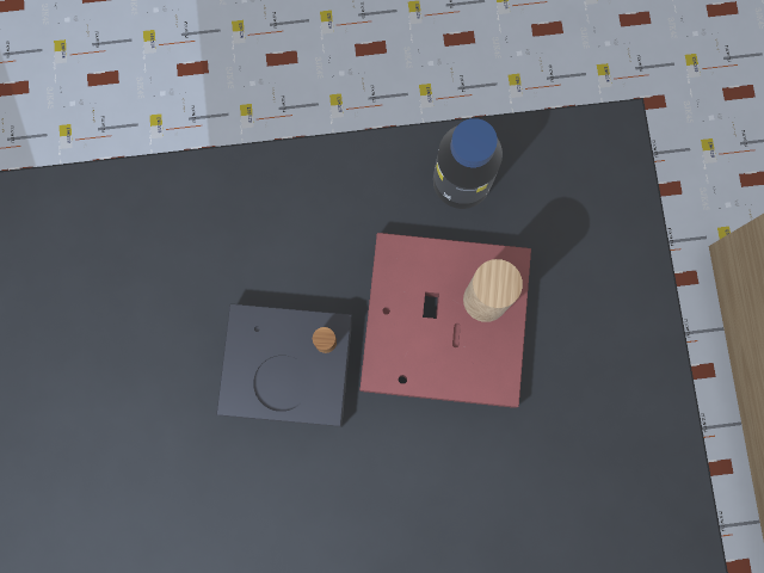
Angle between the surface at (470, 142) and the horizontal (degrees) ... 0
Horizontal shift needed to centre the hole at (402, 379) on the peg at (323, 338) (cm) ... 6
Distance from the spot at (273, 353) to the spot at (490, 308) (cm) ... 16
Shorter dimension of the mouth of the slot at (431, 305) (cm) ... 1
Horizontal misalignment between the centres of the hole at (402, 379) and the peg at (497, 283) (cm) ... 8
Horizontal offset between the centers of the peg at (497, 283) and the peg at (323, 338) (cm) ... 12
